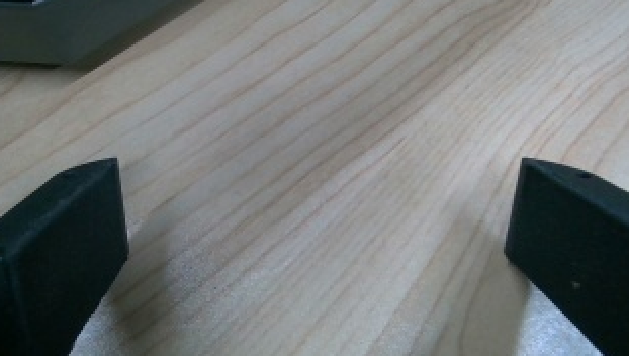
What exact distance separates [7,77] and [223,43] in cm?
4.5

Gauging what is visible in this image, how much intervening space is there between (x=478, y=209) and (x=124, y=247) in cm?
5.8

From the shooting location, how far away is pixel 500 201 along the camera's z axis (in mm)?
80

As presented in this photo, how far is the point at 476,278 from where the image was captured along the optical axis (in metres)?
0.073

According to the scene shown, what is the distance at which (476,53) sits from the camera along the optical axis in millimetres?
95

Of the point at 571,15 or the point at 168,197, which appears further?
the point at 571,15

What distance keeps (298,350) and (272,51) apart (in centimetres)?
5.8

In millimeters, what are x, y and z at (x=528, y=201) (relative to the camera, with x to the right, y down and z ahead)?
(28, 3, 62)

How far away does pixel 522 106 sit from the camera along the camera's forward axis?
90mm

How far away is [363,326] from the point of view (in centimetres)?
6.8

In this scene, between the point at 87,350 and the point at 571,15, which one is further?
the point at 571,15

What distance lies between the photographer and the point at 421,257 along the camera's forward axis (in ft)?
0.243

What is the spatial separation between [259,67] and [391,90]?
27 mm

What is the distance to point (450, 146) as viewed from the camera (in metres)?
0.084

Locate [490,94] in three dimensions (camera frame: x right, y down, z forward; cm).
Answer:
(3.5, -1.7, 9.1)

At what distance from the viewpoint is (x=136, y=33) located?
91 millimetres

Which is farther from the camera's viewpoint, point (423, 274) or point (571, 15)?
point (571, 15)

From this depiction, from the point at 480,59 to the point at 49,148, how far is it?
8.8 cm

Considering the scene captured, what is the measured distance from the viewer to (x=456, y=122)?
8.7 centimetres

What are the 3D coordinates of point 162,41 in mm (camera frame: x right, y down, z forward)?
(-33, -29, 90)
